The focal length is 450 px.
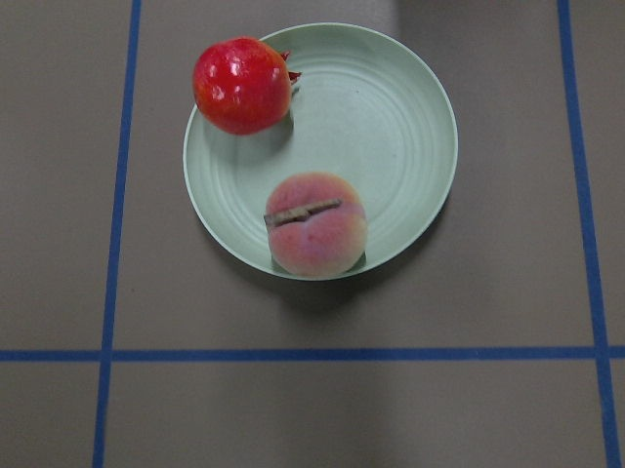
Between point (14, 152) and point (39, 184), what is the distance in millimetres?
46

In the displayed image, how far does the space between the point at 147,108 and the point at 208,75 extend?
0.117m

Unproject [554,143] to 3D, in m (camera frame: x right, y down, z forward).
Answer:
(0.204, -0.075, 0.379)

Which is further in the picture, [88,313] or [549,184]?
[88,313]

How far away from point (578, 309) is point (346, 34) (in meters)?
0.299

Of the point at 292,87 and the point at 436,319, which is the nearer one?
the point at 436,319

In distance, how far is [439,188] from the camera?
0.359m

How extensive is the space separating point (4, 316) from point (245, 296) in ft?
0.744

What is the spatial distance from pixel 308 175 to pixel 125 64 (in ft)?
0.809

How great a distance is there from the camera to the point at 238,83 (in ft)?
1.126

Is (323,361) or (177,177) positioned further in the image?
(177,177)

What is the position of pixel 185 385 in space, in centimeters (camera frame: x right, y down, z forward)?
(-10.8, 13.0, 38.0)

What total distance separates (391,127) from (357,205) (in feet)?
0.353

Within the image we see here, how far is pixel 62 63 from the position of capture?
1.482 feet

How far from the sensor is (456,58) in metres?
0.404

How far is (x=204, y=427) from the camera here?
37.2 centimetres

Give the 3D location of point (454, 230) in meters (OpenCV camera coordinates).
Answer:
(0.119, -0.001, 0.377)

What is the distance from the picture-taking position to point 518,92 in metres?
0.391

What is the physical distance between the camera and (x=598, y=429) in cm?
33.7

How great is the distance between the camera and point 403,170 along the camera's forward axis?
385mm

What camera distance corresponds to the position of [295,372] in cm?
37.1
